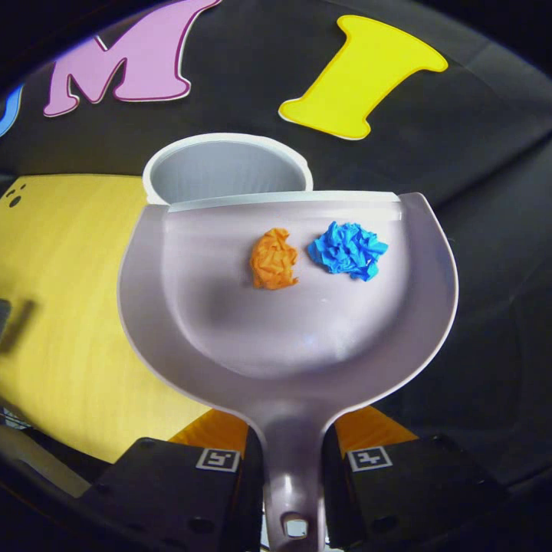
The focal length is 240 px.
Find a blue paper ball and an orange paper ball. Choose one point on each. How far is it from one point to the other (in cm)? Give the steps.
Blue paper ball: pixel (347, 249), depth: about 16.4 cm
Orange paper ball: pixel (272, 259), depth: about 16.4 cm
Offset in the image plane: about 5.2 cm
Depth offset = 16.4 - 16.4 = 0.0 cm
Distance = sqrt(offset in the image plane^2 + depth offset^2) = sqrt(5.2^2 + 0.0^2) = 5.2 cm
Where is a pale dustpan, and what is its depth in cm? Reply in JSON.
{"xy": [227, 307], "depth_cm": 16.8}
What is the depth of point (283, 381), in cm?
14.3
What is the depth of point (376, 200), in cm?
17.1
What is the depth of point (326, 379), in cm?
13.9
